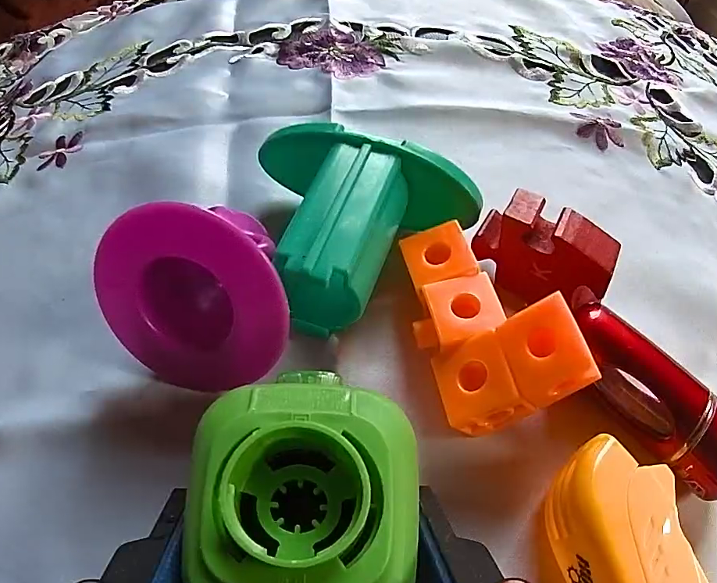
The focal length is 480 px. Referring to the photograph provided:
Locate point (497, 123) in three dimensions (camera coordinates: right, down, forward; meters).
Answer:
(0.065, -0.079, 0.207)

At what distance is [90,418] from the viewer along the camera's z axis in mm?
125

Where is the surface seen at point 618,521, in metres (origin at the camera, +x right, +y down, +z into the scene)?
(0.060, 0.048, 0.087)

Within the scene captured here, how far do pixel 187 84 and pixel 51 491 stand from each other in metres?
0.207

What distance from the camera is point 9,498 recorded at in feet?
0.351

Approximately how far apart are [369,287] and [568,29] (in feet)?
0.915

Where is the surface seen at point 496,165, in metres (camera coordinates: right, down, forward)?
(0.057, -0.053, 0.190)

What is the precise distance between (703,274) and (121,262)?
0.210 metres

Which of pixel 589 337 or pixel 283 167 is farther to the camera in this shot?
pixel 283 167

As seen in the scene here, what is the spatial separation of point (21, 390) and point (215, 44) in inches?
8.72

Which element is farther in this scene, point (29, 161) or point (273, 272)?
point (29, 161)

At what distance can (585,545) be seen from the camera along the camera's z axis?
8.9cm

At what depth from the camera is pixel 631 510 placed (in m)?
0.089

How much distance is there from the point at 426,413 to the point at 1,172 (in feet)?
0.774

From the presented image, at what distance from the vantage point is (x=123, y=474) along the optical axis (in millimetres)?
115

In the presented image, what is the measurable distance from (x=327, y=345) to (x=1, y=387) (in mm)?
114

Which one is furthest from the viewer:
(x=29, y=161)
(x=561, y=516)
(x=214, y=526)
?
(x=29, y=161)

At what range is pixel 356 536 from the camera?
0.077 m

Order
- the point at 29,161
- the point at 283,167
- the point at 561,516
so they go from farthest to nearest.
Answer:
the point at 29,161, the point at 283,167, the point at 561,516

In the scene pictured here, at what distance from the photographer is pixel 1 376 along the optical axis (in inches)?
5.17

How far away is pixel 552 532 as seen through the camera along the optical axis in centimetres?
10.3

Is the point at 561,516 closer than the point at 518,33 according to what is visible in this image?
Yes

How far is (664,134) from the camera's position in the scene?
21.6 cm
